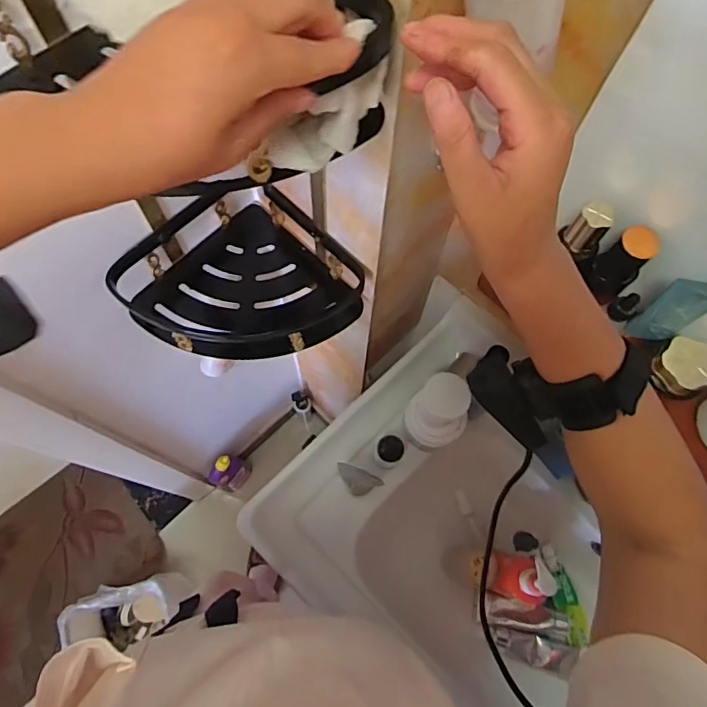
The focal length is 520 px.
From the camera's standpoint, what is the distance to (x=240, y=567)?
4.694 ft

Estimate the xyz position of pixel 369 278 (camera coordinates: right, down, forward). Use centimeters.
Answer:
(1.8, -8.4, 57.9)

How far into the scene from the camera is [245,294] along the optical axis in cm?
63.6

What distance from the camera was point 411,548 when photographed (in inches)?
33.08

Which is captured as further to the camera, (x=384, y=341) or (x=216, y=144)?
(x=384, y=341)

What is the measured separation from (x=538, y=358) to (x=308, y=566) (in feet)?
1.625

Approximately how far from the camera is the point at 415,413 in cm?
72.4

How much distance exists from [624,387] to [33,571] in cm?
152.0

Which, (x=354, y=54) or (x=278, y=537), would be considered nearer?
(x=354, y=54)

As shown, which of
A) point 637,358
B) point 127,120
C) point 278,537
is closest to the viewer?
point 127,120

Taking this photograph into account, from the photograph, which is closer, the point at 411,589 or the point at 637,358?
the point at 637,358

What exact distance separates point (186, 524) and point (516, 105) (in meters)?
1.443

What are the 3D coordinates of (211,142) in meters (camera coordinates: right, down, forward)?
(-0.063, -0.094, 0.230)

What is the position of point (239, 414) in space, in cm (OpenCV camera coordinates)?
(-27.7, 14.7, 124.9)

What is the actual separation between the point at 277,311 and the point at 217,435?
667 mm

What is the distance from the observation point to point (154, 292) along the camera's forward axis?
63.5 cm

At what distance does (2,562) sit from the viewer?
52.50 inches

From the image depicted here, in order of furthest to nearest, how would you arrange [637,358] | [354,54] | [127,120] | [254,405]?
[254,405] → [637,358] → [354,54] → [127,120]

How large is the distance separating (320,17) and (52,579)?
151.2 centimetres

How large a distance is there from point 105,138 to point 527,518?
794 millimetres

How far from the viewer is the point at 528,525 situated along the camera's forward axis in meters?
0.815

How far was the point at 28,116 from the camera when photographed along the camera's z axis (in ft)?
0.688

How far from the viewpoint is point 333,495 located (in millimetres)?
731
